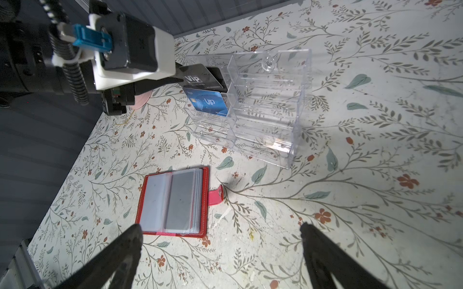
Prompt: Give the lateral move that would center the gripper on the blue card. (Unit: mm)
Response: Left 28 mm

Prompt: Give the lateral move that would center the gripper on the red card holder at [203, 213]. (Unit: mm)
Response: Left 34 mm

Prompt: how far away is the blue card from the camera in this shot
(Unit: mm)
Response: ~271 mm

Prompt: How far forward of the tool tip is the red card holder, along the tool axis, in mm?
Response: ~119 mm

